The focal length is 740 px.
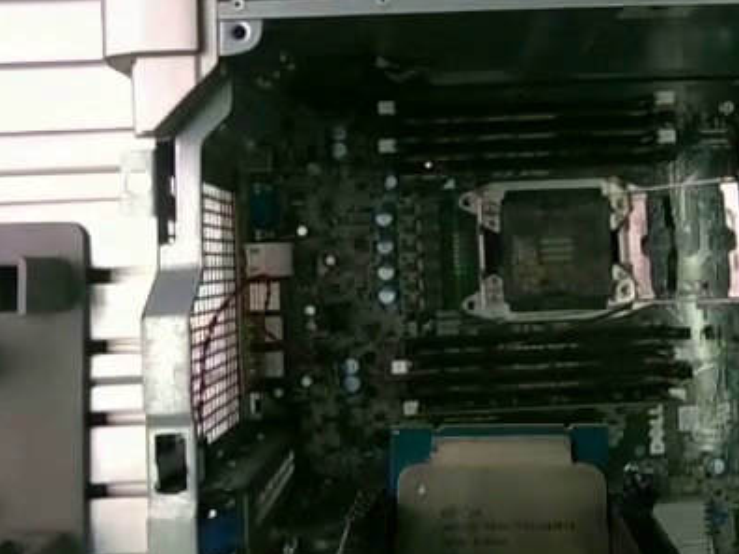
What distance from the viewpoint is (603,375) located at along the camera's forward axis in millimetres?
389

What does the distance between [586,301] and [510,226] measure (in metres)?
0.058

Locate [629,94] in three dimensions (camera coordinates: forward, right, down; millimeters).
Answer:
(387, 143, -100)

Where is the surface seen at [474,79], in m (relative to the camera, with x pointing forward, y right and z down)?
(0.390, 0.057, -0.107)

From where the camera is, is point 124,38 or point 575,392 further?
point 575,392

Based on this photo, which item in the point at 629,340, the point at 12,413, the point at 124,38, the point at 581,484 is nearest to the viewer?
the point at 581,484

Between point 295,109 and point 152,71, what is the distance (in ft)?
0.498

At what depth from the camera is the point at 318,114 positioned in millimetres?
405

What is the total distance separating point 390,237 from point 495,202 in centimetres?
5.9

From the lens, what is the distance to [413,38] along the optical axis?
0.317 meters

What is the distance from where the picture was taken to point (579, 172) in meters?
0.391

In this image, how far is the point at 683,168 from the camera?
0.387 m

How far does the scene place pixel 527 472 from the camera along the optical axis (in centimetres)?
15.0

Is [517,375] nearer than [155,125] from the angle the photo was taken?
No

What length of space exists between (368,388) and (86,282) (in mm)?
170

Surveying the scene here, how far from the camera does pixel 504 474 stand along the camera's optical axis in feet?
0.492

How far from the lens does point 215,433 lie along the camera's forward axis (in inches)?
13.16

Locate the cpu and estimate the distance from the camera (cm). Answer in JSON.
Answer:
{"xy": [501, 538], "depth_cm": 15.0}

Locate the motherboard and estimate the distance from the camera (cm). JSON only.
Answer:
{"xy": [331, 314], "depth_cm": 39.9}
